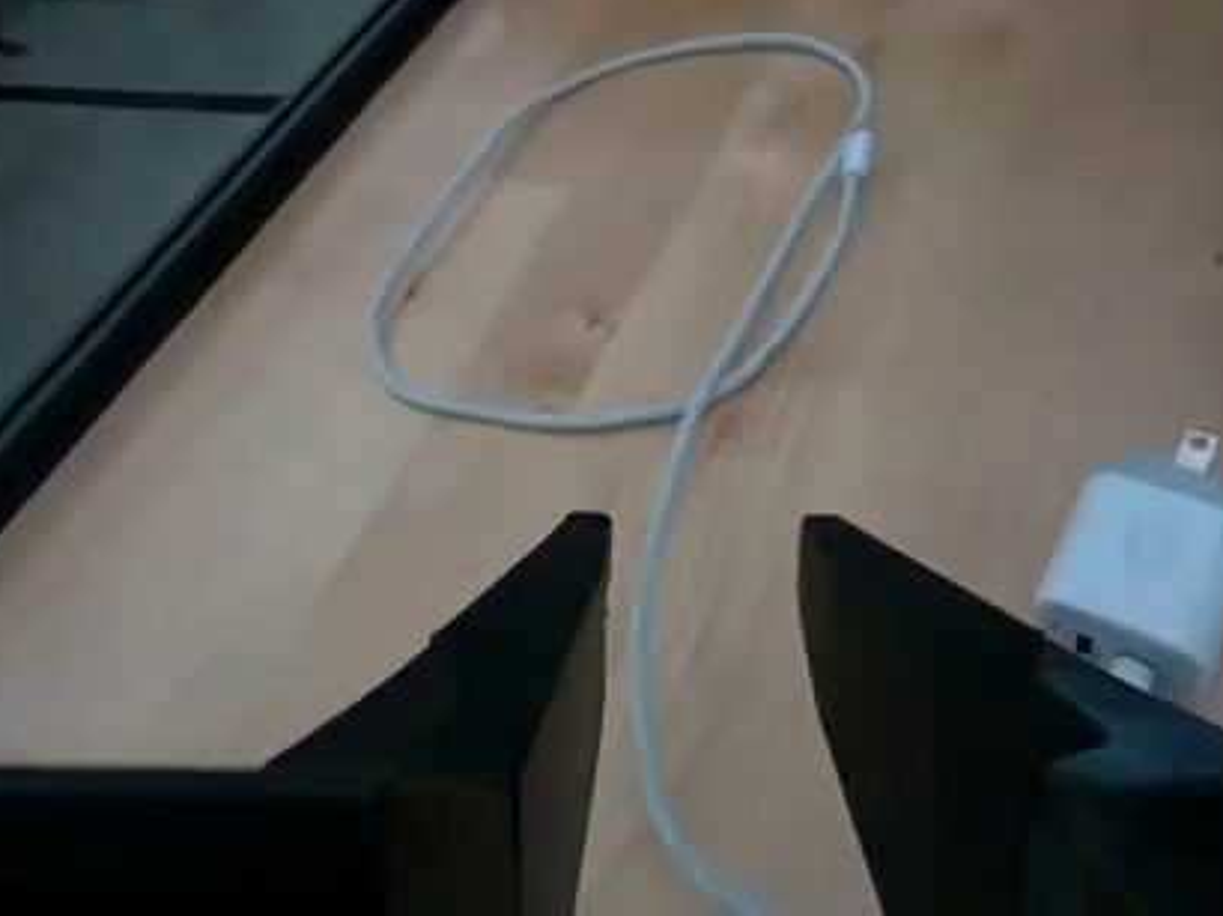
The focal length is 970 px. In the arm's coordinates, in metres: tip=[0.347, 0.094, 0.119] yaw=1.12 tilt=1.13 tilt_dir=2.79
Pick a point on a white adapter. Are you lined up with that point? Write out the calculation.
White adapter: at (1152, 568)
Where the gripper would land if lowered straight down: (781, 884)
Error right in the picture ≈ 0.084 m
Error up in the picture ≈ 0.047 m
Picture right, in the arm's axes = (cos(yaw), sin(yaw)) = (cos(1.12), sin(1.12)) = (0.436, 0.900)
Picture up, in the arm's axes = (-sin(yaw), cos(yaw)) = (-0.900, 0.436)
Move = error right × picture right + error up × picture up = 0.084 × (0.436, 0.900) + 0.047 × (-0.900, 0.436) = (-0.006, 0.096) m
Goal = tip + move = (0.347, 0.094) + (-0.006, 0.096) = (0.341, 0.190) m
Distance to move = √((-0.006)² + 0.096²) = 0.096 m
Lined up (within 0.02 m)? 0.096 ≥ 0.02, so no
